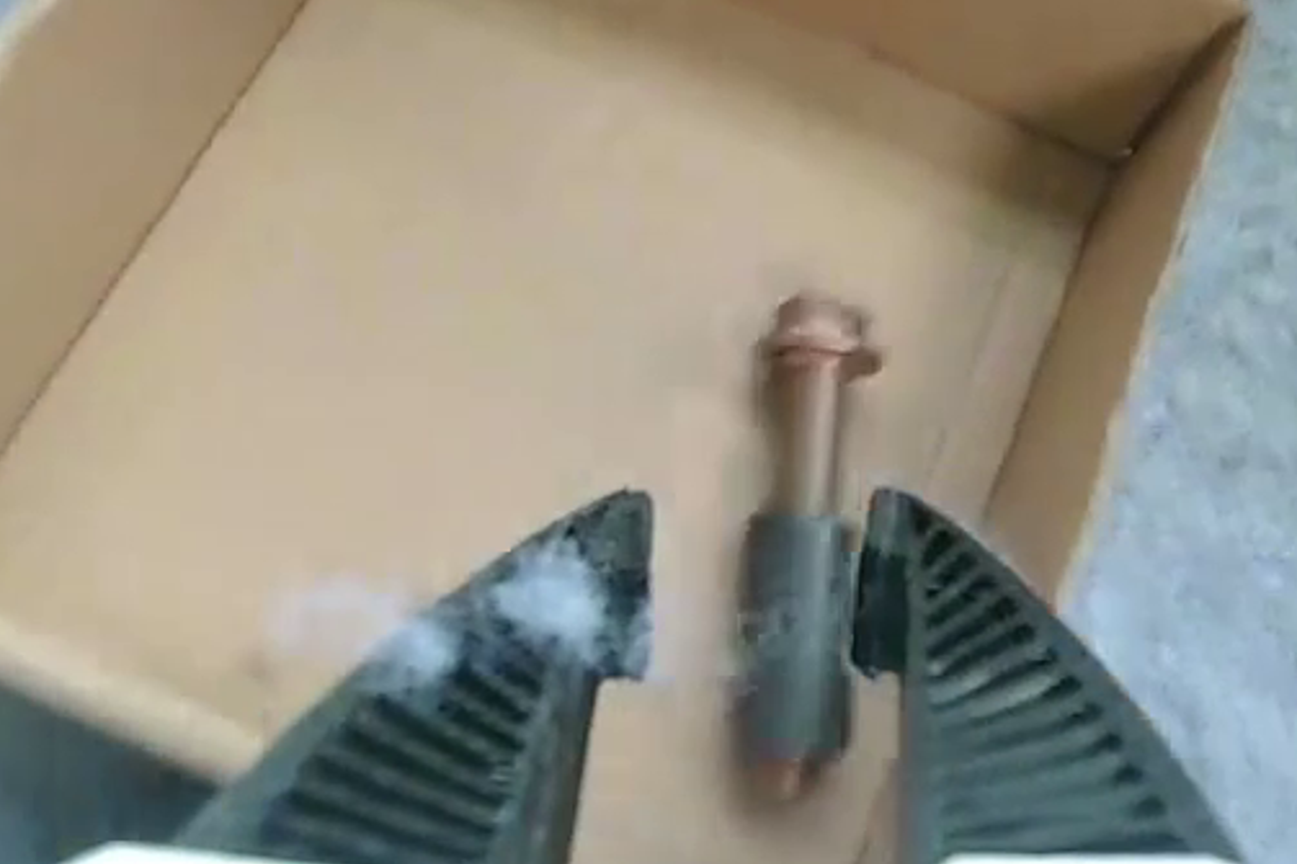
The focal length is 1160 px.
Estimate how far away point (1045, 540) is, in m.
0.16
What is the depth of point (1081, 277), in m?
0.20
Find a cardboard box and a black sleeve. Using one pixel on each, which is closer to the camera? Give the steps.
Cardboard box: at (204, 150), depth ≈ 20.3 cm
Black sleeve: at (795, 589), depth ≈ 17.8 cm
Comparison: 17.8 < 20.3
Answer: black sleeve
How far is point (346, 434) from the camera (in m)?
0.19
